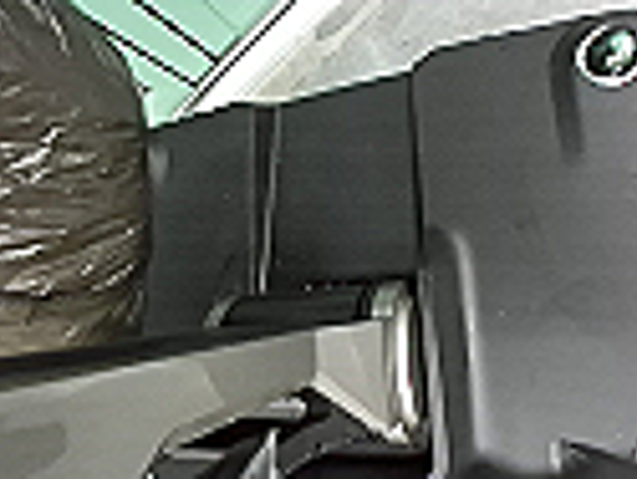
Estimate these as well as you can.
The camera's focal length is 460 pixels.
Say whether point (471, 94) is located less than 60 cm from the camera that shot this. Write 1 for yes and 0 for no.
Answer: 1
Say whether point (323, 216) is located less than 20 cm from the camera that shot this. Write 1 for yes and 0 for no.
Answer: 0
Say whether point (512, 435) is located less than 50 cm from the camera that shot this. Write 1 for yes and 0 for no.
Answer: 1
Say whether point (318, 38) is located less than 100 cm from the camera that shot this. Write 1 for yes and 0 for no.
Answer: 1
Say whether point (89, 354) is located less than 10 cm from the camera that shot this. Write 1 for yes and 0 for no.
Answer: 0
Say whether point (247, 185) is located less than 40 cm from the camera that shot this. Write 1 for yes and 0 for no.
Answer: 0
